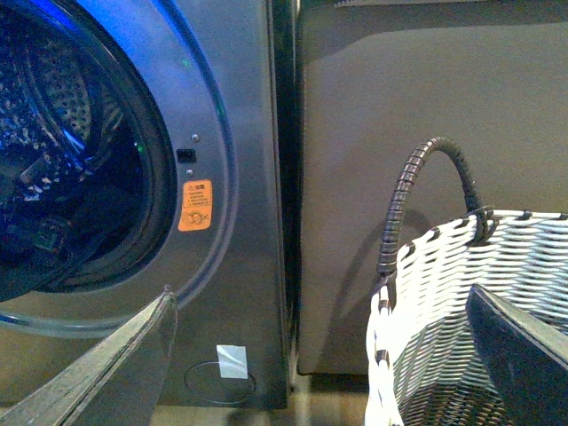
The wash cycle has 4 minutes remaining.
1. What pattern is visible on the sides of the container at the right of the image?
Woven white and dark stripes
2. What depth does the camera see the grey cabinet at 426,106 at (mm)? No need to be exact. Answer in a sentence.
The grey cabinet at 426,106 is at a depth of 315 millimeters.
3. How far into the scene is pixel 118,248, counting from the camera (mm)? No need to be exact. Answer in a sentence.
The range from the camera to pixel 118,248 is 412 millimeters.
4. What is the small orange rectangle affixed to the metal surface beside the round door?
A printed label
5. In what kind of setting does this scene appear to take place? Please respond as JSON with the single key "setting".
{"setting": "laundry area"}
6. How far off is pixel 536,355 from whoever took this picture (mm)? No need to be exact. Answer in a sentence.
Along the camera's viewing axis, pixel 536,355 is 77 millimeters out.
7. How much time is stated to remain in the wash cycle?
The wash cycle has 4 minutes remaining.
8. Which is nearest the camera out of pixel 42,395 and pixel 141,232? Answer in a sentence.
In the depth comparison of pixel 42,395 and pixel 141,232, the closer one is pixel 42,395.
